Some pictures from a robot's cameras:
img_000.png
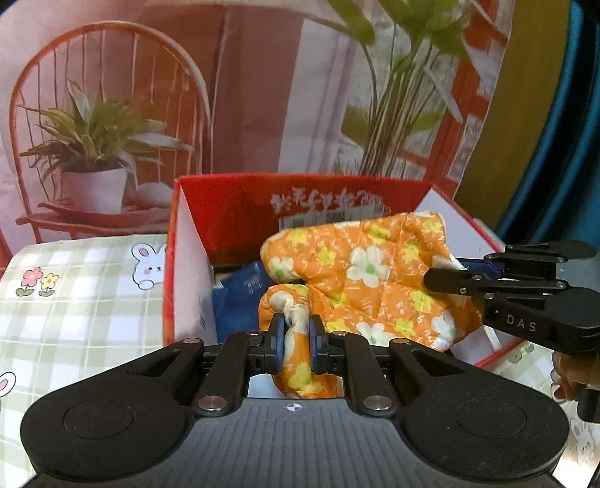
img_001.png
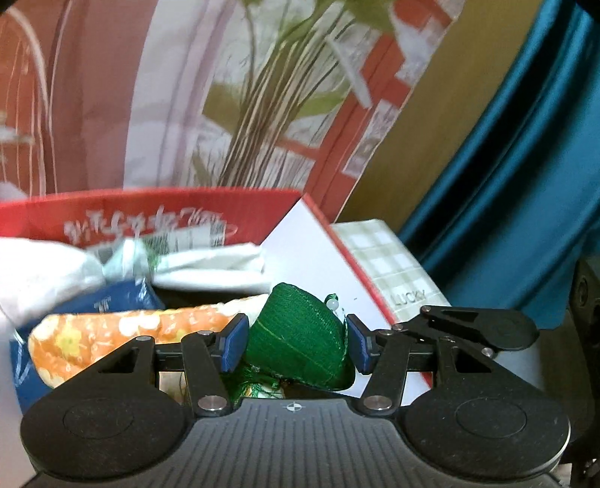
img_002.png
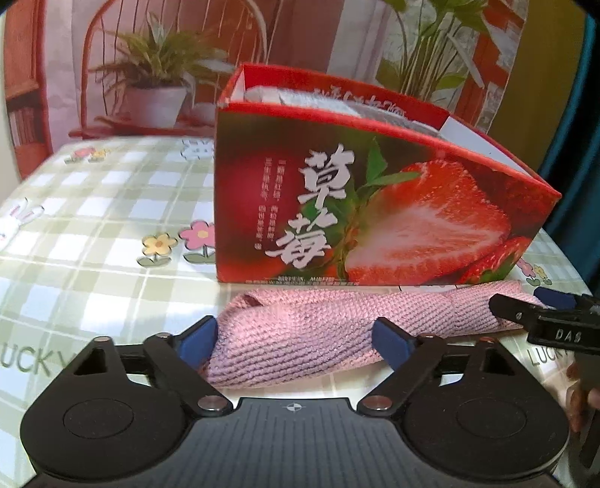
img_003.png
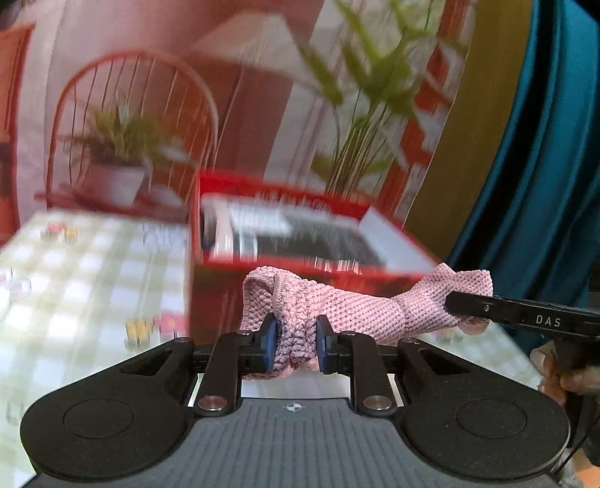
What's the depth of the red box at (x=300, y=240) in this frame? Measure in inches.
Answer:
12.6
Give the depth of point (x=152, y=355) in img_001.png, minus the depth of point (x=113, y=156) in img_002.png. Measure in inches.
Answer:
-9.3
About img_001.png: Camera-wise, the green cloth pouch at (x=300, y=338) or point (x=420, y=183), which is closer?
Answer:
green cloth pouch at (x=300, y=338)
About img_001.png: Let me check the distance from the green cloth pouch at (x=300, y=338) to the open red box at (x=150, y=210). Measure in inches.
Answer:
5.4
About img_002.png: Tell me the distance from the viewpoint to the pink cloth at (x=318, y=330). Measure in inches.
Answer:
6.1
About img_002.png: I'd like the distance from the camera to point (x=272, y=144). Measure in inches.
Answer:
5.0
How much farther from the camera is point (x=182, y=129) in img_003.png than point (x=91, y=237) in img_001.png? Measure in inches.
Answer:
12.3
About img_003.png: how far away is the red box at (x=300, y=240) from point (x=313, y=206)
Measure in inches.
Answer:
5.4
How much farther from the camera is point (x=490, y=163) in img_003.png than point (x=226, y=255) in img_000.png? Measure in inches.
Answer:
13.9
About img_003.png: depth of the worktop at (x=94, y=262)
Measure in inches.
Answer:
12.3
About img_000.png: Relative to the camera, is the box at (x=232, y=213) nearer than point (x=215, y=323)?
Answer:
Nope.
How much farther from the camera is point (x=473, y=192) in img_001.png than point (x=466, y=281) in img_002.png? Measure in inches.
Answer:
12.6
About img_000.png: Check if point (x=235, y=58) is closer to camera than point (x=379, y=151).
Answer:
Yep.
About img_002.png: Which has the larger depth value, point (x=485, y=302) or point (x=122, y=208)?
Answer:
point (x=122, y=208)
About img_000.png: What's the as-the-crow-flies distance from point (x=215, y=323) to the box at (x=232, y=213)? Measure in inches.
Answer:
4.2
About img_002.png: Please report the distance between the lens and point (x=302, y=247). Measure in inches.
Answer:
7.0
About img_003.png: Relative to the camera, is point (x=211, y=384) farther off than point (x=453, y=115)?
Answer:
Nope.
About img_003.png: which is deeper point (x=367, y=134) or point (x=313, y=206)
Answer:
point (x=367, y=134)
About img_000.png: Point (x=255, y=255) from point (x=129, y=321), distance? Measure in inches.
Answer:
6.1
